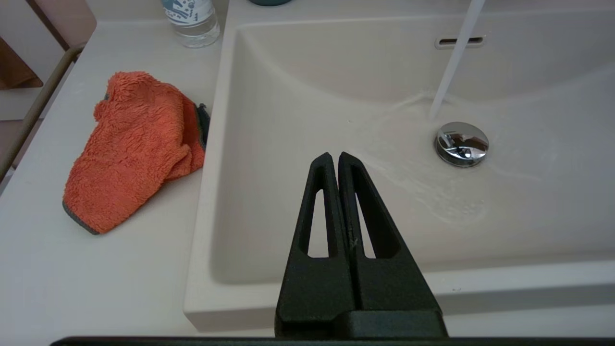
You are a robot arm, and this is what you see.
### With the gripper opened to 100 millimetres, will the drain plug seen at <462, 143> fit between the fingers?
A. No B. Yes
B. Yes

